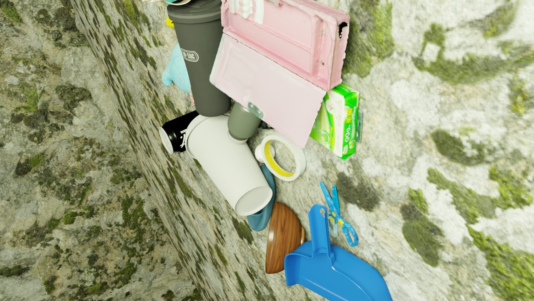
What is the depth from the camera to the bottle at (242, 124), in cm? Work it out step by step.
Edge pixels: (229, 113), (256, 131)
Real span across the view ≈ 6.1 cm
Apparent span = sqrt((256 - 229)^2 + (131 - 113)^2) = 32 px
Focal length ≈ 380 px
Distance = focal length * real span / apparent span = 380 * 6.1 / 32 = 72.4 cm
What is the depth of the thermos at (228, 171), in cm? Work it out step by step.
Edge pixels: (195, 116), (258, 211)
Real span across the view ≈ 23.6 cm
Apparent span = sqrt((258 - 195)^2 + (211 - 116)^2) = 114 px
Distance = focal length * real span / apparent span = 380 * 23.6 / 114 = 78.7 cm
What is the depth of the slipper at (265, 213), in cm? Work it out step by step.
Edge pixels: (269, 170), (254, 230)
Real span across the view ≈ 14.0 cm
Apparent span = sqrt((269 - 254)^2 + (230 - 170)^2) = 62 px
Distance = focal length * real span / apparent span = 380 * 14.0 / 62 = 85.8 cm
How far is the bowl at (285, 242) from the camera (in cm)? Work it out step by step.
Edge pixels: (281, 202), (272, 273)
Real span across the view ≈ 14.9 cm
Apparent span = sqrt((281 - 272)^2 + (273 - 202)^2) = 72 px
Distance = focal length * real span / apparent span = 380 * 14.9 / 72 = 78.6 cm
